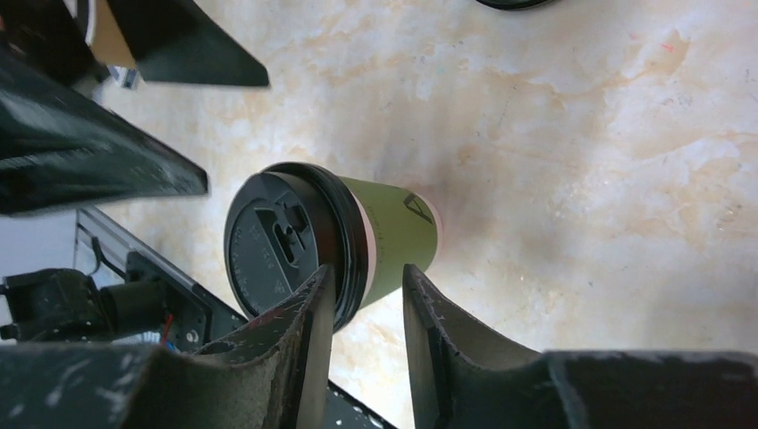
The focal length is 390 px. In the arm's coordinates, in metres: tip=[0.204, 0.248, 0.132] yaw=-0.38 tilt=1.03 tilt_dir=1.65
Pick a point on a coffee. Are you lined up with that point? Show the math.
Coffee: pixel (332, 237)
Spot straight below the gripper: (483, 251)
Gap right in the image ≈ -0.019 m
Gap up in the image ≈ 0.012 m
Image right, in the arm's axes = (cos(yaw), sin(yaw)) = (cos(-0.38), sin(-0.38)) = (0.929, -0.371)
Image up, in the arm's axes = (-sin(yaw), cos(yaw)) = (0.371, 0.929)
Move = gap right × image right + gap up × image up = -0.019 × (0.929, -0.371) + 0.012 × (0.371, 0.929) = (-0.013, 0.018) m
Goal = tip + move = (0.204, 0.248) + (-0.013, 0.018) = (0.191, 0.266) m
Distance to move = √((-0.013)² + 0.018²) = 0.022 m
Lined up (within 0.02 m)? 0.022 ≥ 0.02, so no
